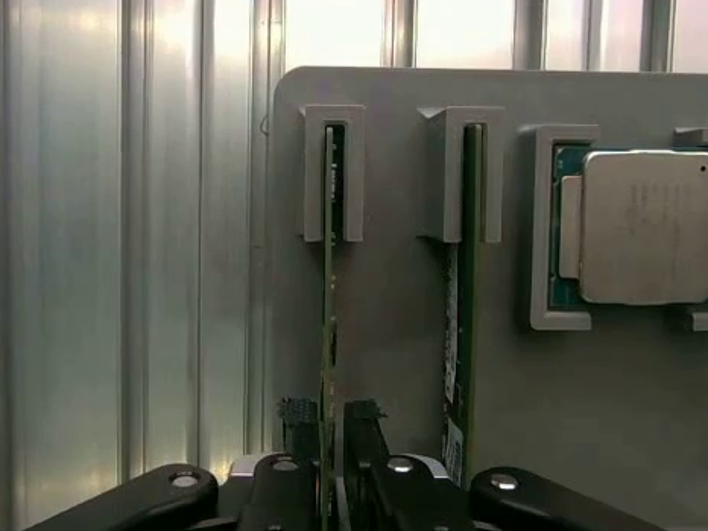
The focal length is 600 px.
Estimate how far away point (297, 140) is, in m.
0.177
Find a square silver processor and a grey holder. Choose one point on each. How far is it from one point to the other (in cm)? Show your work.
Square silver processor: at (649, 201), depth ≈ 16.4 cm
Grey holder: at (447, 125), depth ≈ 15.6 cm
Gap in the image plane ≈ 6.1 cm
Depth gap = 16.4 - 15.6 = 0.8 cm
Distance = √(gap in the image plane² + depth gap²) = √(6.1² + 0.8²) = 6.2 cm
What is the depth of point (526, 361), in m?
0.180
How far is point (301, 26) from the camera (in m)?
0.180
